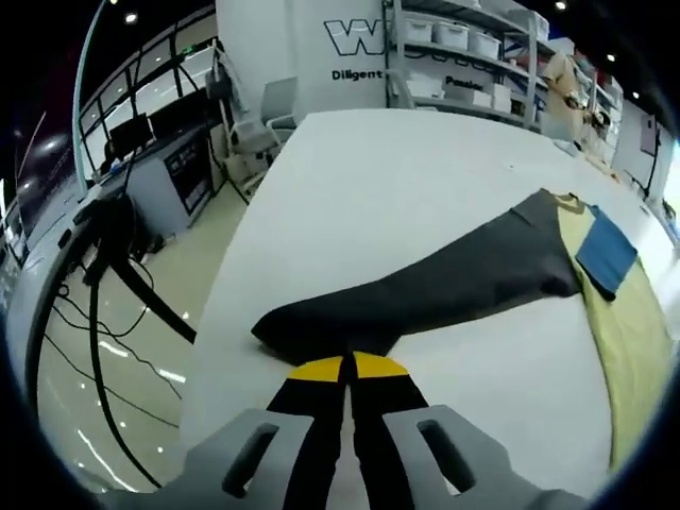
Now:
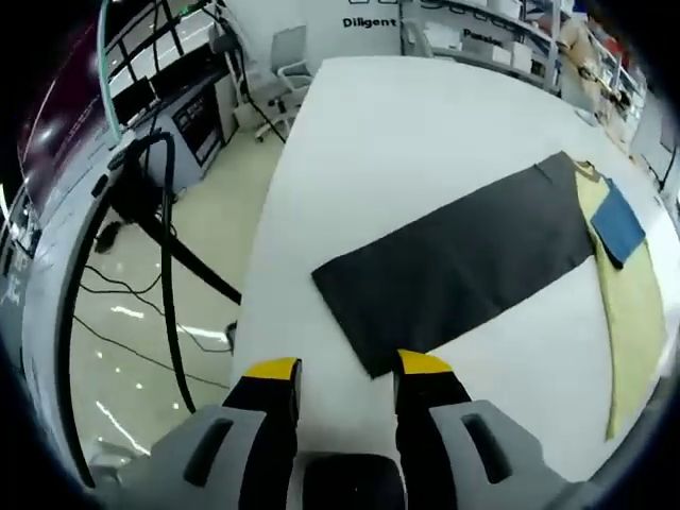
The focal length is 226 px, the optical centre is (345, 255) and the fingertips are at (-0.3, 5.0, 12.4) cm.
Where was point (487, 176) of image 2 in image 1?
[457, 227]
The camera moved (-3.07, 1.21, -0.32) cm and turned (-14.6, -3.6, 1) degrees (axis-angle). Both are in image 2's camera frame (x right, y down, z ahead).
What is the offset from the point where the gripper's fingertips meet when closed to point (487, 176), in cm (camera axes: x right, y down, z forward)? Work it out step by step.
In image 1: (457, 227)
Lens distortion: too large to triangulate
Estimated depth ≈ 19.4 cm
Right of the camera ≈ 15.0 cm
Down from the camera ≈ -8.3 cm
Offset = (right, down, depth) - fingertips = (15.0, -8.3, 19.4) - (-0.3, 5.0, 12.4) = (15.3, -13.3, 7.0) cm
Between the fingers? no
